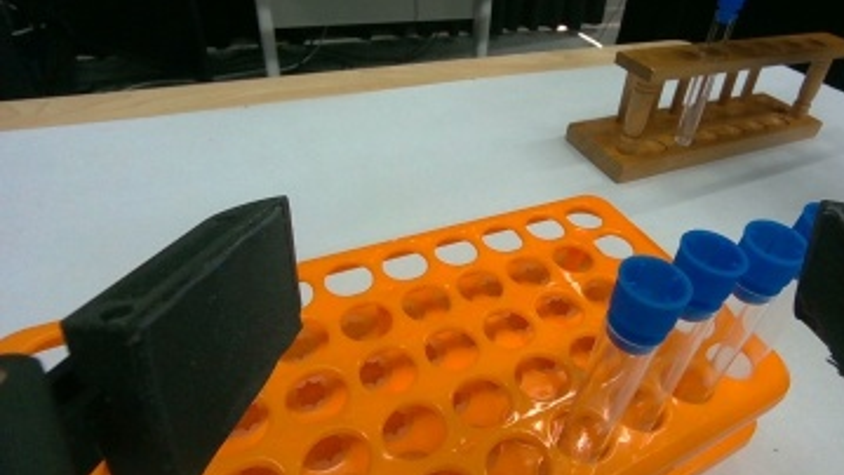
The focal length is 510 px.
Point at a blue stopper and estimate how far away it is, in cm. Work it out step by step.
Position in the image: (774, 245)
Edges: (772, 222), (772, 297)
Apparent size = 297 - 222 = 75 px
Physical size: about 2.0 cm
Depth = focal length * physical size / apparent size = 510 * 2.0 / 75 = 13.6 cm
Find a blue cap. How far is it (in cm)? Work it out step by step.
Position in the image: (652, 292)
Edges: (621, 349), (664, 262)
Apparent size = sqrt((664 - 621)^2 + (349 - 262)^2) = 97 px
Physical size: about 2.2 cm
Depth = focal length * physical size / apparent size = 510 * 2.2 / 97 = 11.6 cm
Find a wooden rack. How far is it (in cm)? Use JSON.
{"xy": [748, 121], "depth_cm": 44.4}
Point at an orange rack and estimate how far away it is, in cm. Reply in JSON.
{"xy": [419, 389], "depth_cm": 15.9}
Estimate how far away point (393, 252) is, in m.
0.208
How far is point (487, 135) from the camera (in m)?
0.401
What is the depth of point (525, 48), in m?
2.417
